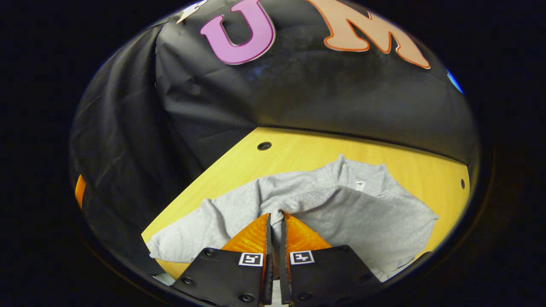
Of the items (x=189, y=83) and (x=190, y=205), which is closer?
(x=190, y=205)

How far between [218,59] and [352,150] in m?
0.59

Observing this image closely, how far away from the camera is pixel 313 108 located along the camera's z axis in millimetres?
408

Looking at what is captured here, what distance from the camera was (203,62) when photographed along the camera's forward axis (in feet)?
1.15

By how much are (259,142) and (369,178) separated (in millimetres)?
430

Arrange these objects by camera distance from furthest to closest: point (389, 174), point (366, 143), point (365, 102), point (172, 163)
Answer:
point (172, 163), point (366, 143), point (365, 102), point (389, 174)

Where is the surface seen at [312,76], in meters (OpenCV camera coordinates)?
(0.110, -0.265, 0.321)

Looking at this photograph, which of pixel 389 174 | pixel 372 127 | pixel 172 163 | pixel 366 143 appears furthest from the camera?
pixel 172 163

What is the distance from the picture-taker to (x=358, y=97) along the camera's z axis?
12.06 inches

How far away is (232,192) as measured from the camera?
323mm

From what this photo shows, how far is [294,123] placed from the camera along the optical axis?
0.50 m

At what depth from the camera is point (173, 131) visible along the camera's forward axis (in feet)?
2.00

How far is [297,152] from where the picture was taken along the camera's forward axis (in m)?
0.45

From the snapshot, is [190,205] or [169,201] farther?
[169,201]

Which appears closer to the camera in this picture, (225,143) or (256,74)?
(256,74)

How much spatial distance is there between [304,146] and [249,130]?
0.29m

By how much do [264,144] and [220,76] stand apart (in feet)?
1.19

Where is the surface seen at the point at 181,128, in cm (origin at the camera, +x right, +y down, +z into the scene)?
(-50.0, -17.4, 60.2)

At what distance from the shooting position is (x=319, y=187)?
292 mm

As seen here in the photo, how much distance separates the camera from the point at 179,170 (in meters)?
0.70

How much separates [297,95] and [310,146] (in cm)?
20.3

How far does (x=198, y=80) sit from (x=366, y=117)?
65.3 centimetres

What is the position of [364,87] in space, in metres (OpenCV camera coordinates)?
(0.252, -0.219, 0.273)
